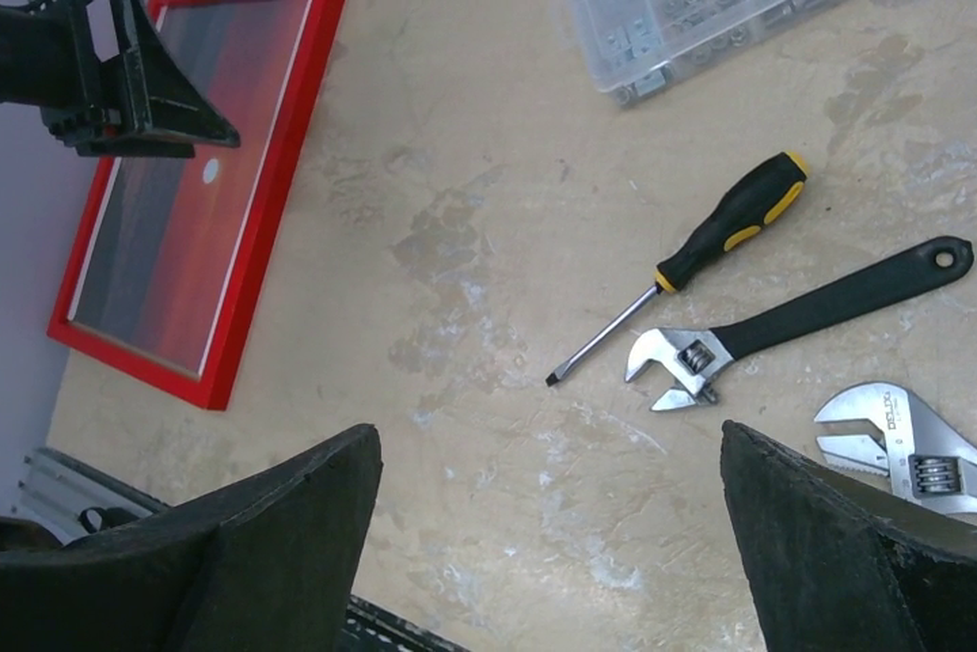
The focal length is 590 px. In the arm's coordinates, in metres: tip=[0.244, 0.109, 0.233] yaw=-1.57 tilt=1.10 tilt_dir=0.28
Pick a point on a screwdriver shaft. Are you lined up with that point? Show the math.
Screwdriver shaft: at (566, 367)
Spot straight below the gripper: (729, 454)
Error right in the image: about -0.100 m
Error up in the image: about 0.056 m
Image right, in the arm's axes = (cos(yaw), sin(yaw)) = (cos(-1.57), sin(-1.57)) = (0.001, -1.000)
Image up, in the arm's axes = (-sin(yaw), cos(yaw)) = (1.000, 0.001)
Move = error right * image right + error up * image up = -0.100 * (0.001, -1.000) + 0.056 * (1.000, 0.001) = (0.056, 0.100) m
Target = tip + move = (0.244, 0.109) + (0.056, 0.100) = (0.300, 0.209) m
Distance to move = sqrt(0.056^2 + 0.100^2) = 0.115 m
Lined up (within 0.02 m)? 0.115 >= 0.02, so no
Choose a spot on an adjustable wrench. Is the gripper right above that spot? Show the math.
Adjustable wrench: at (945, 476)
Spot straight below the gripper: (729, 454)
Error right in the image: about 0.102 m
Error up in the image: about -0.011 m
Image right, in the arm's axes = (cos(yaw), sin(yaw)) = (cos(-1.57), sin(-1.57)) = (0.001, -1.000)
Image up, in the arm's axes = (-sin(yaw), cos(yaw)) = (1.000, 0.001)
Move = error right * image right + error up * image up = 0.102 * (0.001, -1.000) + (-0.011) * (1.000, 0.001) = (-0.011, -0.102) m
Target = tip + move = (0.244, 0.109) + (-0.011, -0.102) = (0.233, 0.007) m
Distance to move = sqrt((-0.011)^2 + (-0.102)^2) = 0.103 m
Lined up (within 0.02 m)? 0.103 >= 0.02, so no
